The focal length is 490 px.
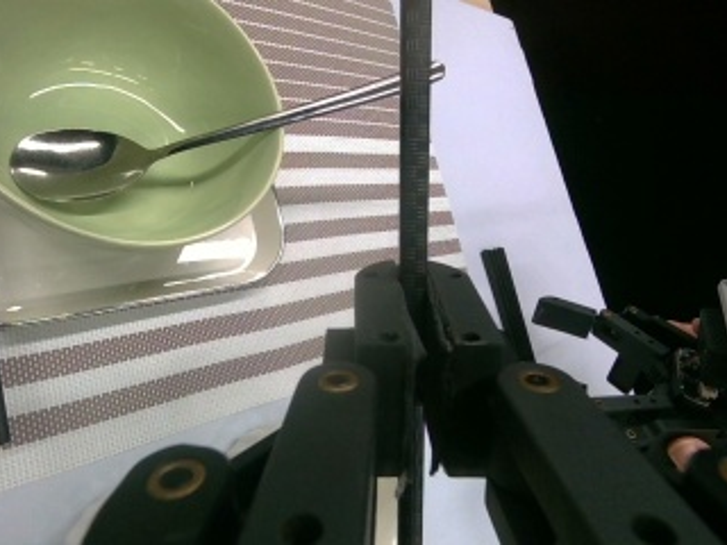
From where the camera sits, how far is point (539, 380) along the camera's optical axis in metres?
0.074

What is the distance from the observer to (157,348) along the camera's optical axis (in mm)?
226

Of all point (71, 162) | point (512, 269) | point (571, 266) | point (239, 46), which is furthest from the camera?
point (571, 266)

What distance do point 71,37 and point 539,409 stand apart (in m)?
0.234

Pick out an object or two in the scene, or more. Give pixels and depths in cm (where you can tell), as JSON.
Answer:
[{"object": "polished steel spoon", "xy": [64, 160], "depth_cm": 19.1}, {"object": "square cream tray", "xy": [105, 273], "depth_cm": 21.8}, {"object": "long thin black carbon chopstick", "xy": [414, 160]}, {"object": "pale green ceramic bowl", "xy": [105, 103], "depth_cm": 22.7}]

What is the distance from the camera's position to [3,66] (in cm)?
18.8

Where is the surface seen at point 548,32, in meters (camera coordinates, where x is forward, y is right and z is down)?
(0.659, 0.248, -0.321)

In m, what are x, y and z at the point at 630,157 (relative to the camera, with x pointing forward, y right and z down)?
(0.671, 0.364, -0.156)

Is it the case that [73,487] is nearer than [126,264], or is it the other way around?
[73,487]

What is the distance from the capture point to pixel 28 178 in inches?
7.53

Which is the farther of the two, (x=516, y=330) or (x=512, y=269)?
(x=512, y=269)

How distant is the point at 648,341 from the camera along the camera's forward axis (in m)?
0.324

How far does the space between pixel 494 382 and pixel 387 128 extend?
312 millimetres

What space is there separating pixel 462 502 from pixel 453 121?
0.967 feet

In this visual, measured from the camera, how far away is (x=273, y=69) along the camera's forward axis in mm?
310

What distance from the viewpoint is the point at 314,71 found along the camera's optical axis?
13.03 inches

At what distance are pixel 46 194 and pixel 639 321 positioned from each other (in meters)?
0.351

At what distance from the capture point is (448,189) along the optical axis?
0.390 metres
